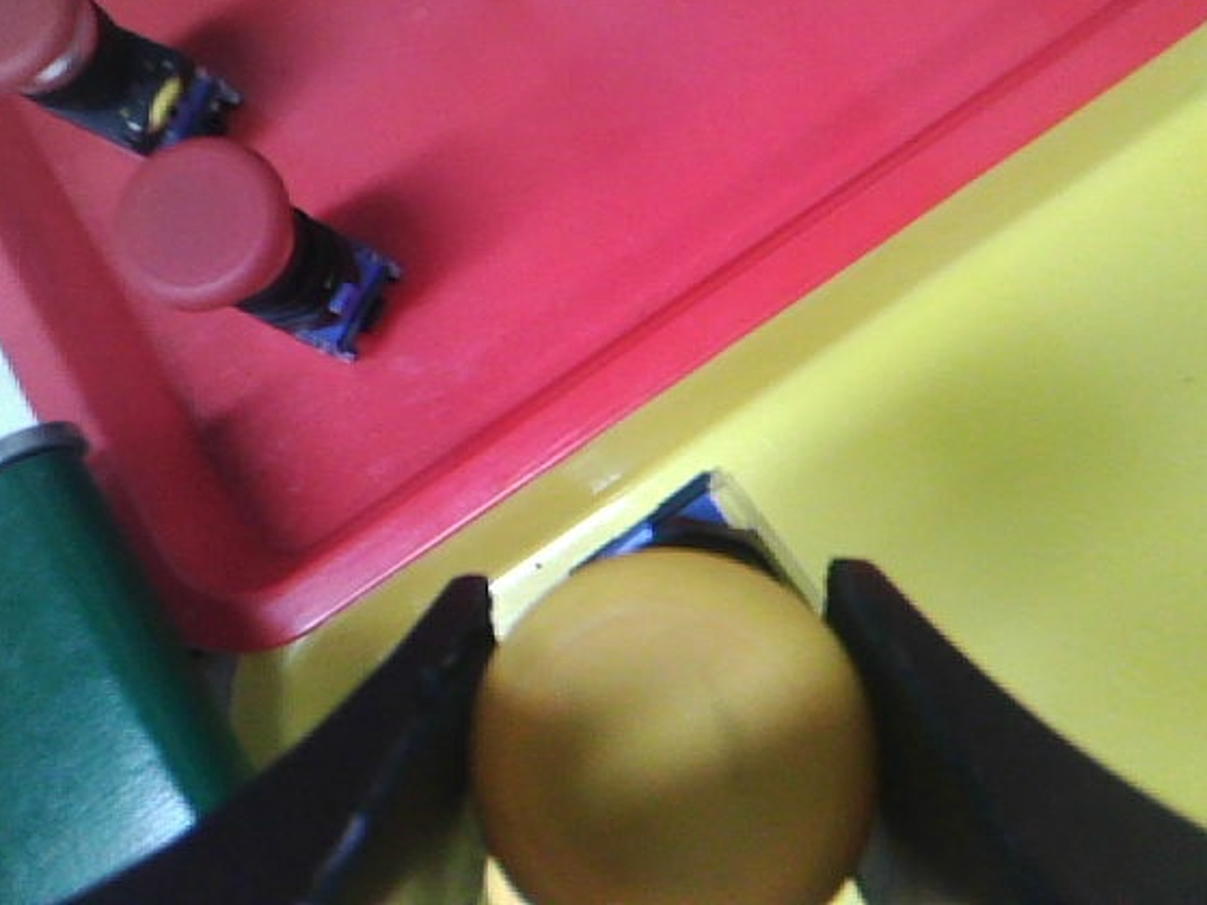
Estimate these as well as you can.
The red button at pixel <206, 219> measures 3.8 cm across.
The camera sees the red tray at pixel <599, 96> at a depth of 30.6 cm.
